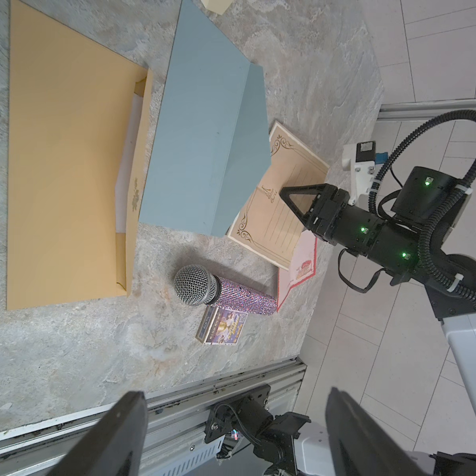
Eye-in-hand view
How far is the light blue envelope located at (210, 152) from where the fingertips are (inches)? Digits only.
11.7
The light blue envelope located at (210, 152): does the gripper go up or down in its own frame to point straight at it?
up
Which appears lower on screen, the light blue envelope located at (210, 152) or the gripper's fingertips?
the gripper's fingertips
